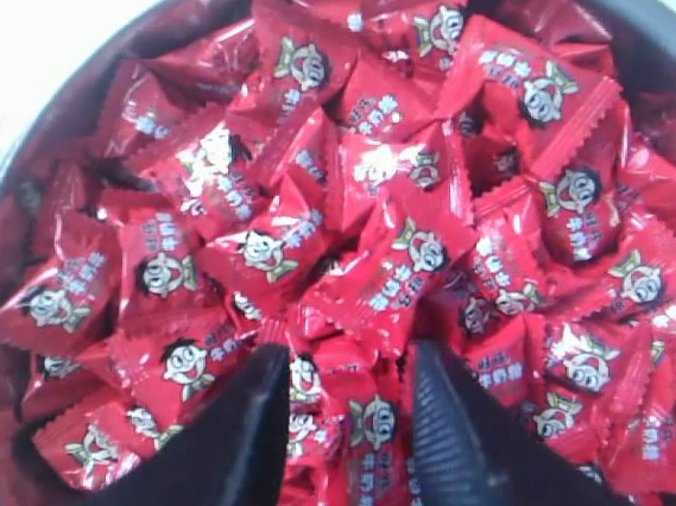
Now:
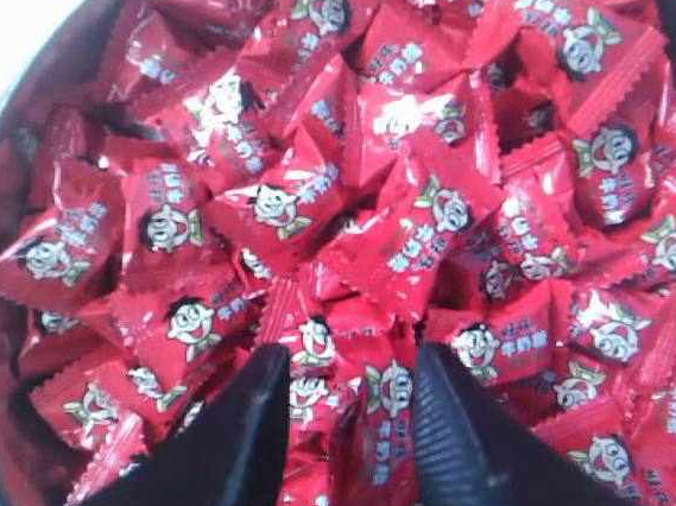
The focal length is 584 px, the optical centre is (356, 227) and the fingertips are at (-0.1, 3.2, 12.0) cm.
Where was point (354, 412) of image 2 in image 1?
[339, 446]
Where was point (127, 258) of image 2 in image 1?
[124, 303]
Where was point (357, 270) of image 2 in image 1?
[340, 309]
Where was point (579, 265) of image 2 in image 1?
[550, 300]
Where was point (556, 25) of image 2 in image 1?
[516, 78]
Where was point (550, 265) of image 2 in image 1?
[523, 300]
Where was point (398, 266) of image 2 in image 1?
[379, 305]
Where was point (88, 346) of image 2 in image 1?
[88, 388]
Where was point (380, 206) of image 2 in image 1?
[361, 248]
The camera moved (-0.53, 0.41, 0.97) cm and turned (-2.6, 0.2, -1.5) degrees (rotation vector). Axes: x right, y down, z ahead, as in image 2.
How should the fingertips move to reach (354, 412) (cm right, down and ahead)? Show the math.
Same point in image 1: (339, 446)
Lens distortion: small
Corrected for the turn = (339, 446) rotated by (2.6, -0.2, 1.5) degrees = (332, 416)
Parallax in x = 332 − 354 = -22 px
Pixels from centre = 332 − 356 = -24 px
Depth = (focal length × move right − pixels from centre × move ahead) / parallax = (584 × (-0.53) − (-24) × 0.97) / (-22) = (-309.52 − (-23.28)) / (-22) = -286.24 / (-22) = 13.0 cm
Right of the camera = (x − centre x) × depth / focal length = (354 − 356) × 13.0 / 584 = 0.0 cm
Down from the camera = (y − centre y) × depth / focal length = (412 − 227) × 13.0 / 584 = 4.1 cm
Offset = (right, down, depth) − fingertips = (0.0, 4.1, 13.0) − (-0.1, 3.2, 12.0) = (0.1, 0.9, 1.0) cm
Between the fingers? maybe
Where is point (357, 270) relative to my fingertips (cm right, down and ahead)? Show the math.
Same point in image 1: (340, 309)
Lens distortion: small
Corrected for the turn = (340, 309) rotated by (2.6, -0.2, 1.5) degrees = (336, 282)
Parallax in x = 336 − 357 = -21 px
Pixels from centre = 336 − 356 = -20 px
Depth = (focal length × move right − pixels from centre × move ahead) / parallax = (584 × (-0.53) − (-20) × 0.97) / (-21) = (-309.52 − (-19.4)) / (-21) = -290.12 / (-21) = 13.8 cm
Right of the camera = (x − centre x) × depth / focal length = (357 − 356) × 13.8 / 584 = 0.0 cm
Down from the camera = (y − centre y) × depth / focal length = (270 − 227) × 13.8 / 584 = 1.0 cm
Offset = (right, down, depth) − fingertips = (0.0, 1.0, 13.8) − (-0.1, 3.2, 12.0) = (0.1, -2.2, 1.8) cm
Between the fingers? no
